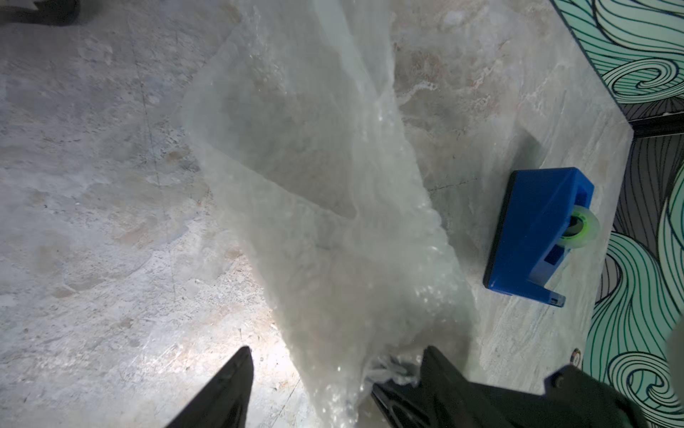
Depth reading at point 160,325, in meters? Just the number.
0.157
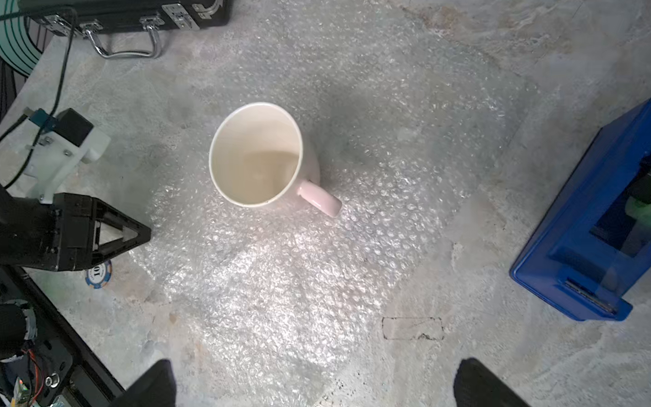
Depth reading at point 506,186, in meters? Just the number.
0.303
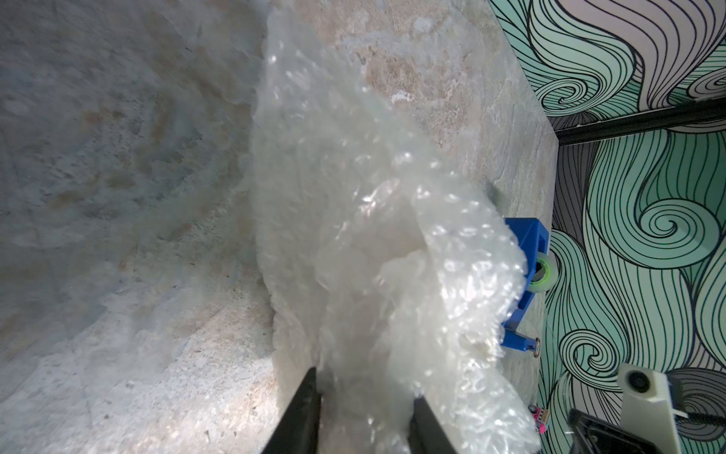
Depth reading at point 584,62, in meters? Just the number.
0.468
